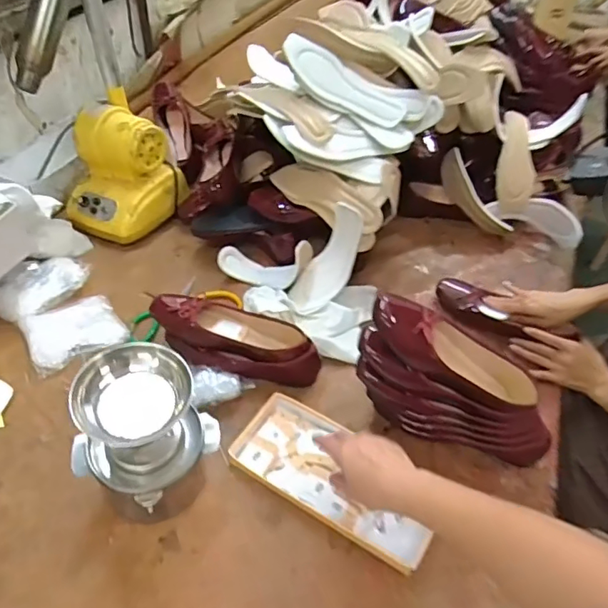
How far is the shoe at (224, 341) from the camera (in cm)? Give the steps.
Edge pixels: (152, 316), (321, 360)
Actual span across the view ~ 28.0 cm
Span in pixels = sqrt((321 - 152)**2 + (360 - 316)**2) = 175 px
Focal length ~ 520 px
Distance from the camera = focal length * actual span / span in pixels = 520 * 28.0 / 175 = 83.2 cm
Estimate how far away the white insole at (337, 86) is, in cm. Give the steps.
Edge pixels: (283, 43), (399, 123)
Actual span across the view ~ 25.0 cm
Span in pixels = sqrt((399 - 283)**2 + (123 - 43)**2) = 141 px
Distance from the camera = focal length * actual span / span in pixels = 520 * 25.0 / 141 = 92.2 cm
